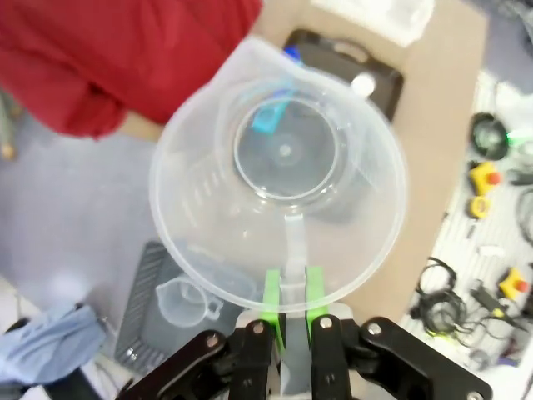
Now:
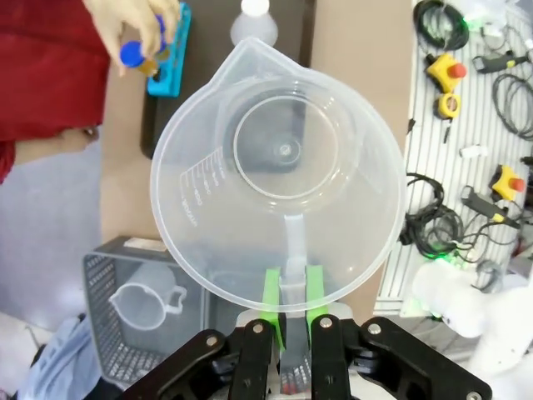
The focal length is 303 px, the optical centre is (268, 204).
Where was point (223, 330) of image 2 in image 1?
hidden
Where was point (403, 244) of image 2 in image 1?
[412, 318]
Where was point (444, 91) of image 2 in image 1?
[477, 193]
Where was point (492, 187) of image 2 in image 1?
[499, 284]
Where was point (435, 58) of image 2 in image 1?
[476, 164]
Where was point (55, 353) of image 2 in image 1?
[41, 329]
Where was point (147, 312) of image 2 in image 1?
[184, 312]
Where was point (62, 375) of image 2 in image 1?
[41, 351]
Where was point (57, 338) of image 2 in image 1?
[48, 317]
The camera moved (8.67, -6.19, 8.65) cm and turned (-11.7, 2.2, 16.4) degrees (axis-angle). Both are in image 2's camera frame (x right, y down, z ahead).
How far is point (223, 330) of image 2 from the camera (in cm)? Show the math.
Same point in image 1: hidden, so can't triangulate
Depth ~ 61.1 cm
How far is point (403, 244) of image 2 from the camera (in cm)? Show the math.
Same point in image 1: (412, 318)
Lens distortion: too large to triangulate
Depth ~ 71.7 cm
